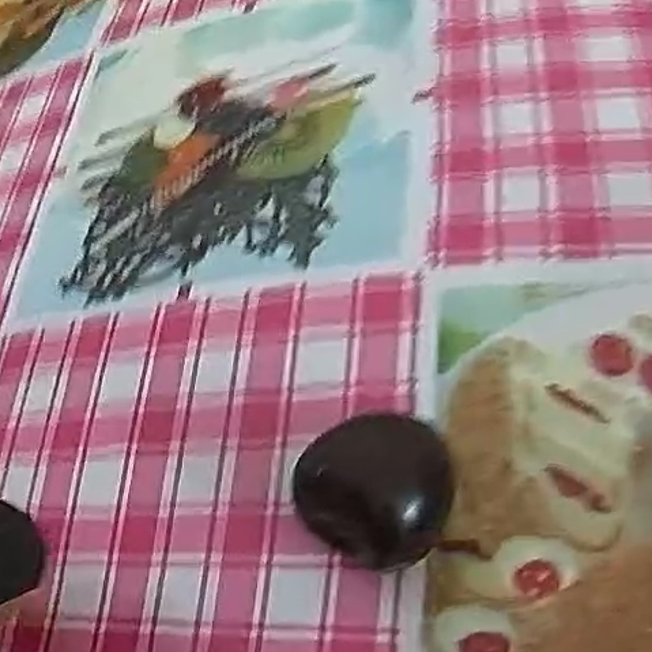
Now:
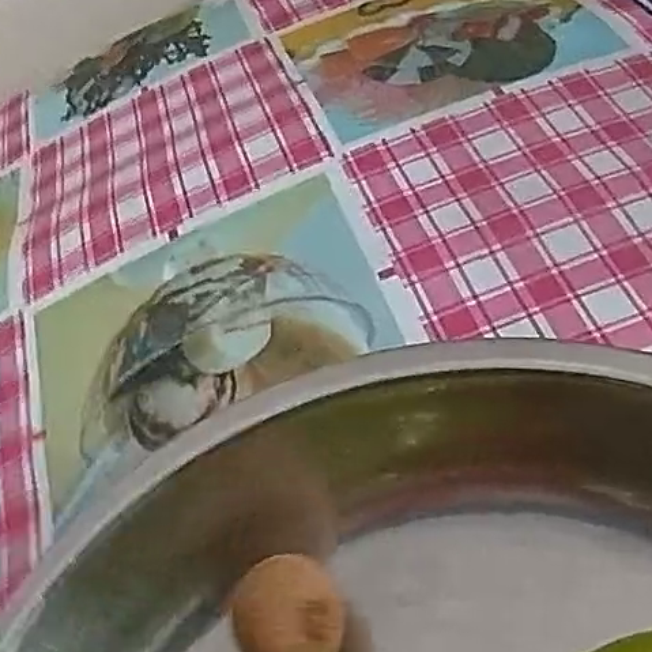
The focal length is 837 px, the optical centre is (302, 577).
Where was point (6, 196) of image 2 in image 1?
out of view
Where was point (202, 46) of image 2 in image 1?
out of view
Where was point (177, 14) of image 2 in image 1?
out of view
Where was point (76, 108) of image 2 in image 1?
out of view
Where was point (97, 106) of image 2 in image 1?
out of view
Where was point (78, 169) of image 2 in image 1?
out of view
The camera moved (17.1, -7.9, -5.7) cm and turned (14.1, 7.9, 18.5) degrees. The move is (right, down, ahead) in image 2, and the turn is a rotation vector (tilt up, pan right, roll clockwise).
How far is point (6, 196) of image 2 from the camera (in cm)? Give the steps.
In image 1: out of view, so can't triangulate
Estimated depth: about 33.6 cm
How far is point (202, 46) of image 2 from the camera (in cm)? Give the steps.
In image 1: out of view, so can't triangulate
Estimated depth: about 33.3 cm
